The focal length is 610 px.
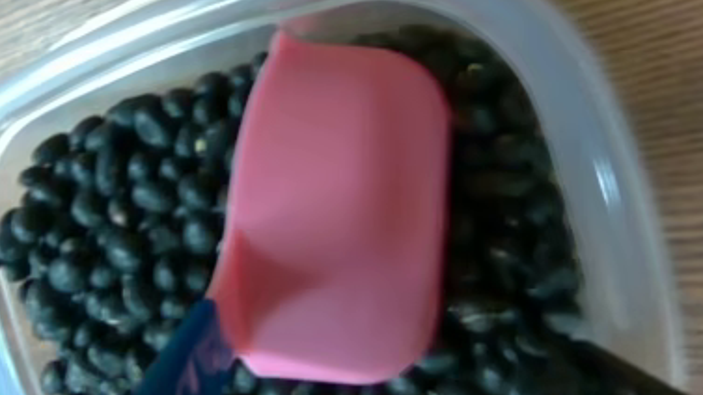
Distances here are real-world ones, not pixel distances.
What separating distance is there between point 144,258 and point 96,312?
2.1cm

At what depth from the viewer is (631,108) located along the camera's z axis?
0.157m

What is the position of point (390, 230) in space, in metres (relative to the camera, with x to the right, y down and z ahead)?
(0.007, 0.006, 0.114)

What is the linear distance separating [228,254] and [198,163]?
0.042m

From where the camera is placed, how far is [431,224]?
4.73 inches

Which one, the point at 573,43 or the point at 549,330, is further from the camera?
the point at 549,330

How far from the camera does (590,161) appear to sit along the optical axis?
3.81 inches

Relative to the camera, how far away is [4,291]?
15.8 centimetres

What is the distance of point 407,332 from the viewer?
0.395 feet

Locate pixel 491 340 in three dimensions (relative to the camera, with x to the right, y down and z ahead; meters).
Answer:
(0.028, 0.029, 0.133)

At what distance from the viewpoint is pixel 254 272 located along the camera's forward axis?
4.34 inches

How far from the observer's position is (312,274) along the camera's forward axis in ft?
0.366

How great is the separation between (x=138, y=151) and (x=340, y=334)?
69 millimetres

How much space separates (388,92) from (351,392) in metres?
0.068

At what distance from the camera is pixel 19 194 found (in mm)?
157

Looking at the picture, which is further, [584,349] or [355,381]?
[355,381]

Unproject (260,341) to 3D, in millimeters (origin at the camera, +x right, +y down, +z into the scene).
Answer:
(-17, 27, 114)

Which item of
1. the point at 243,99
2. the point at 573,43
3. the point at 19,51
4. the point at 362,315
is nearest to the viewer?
the point at 573,43

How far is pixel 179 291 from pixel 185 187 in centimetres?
2.5

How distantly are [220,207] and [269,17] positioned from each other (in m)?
0.047

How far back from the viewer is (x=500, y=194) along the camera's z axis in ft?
0.428

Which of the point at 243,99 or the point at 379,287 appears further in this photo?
the point at 243,99

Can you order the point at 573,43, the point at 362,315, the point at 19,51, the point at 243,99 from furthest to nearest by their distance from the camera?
the point at 19,51
the point at 243,99
the point at 362,315
the point at 573,43
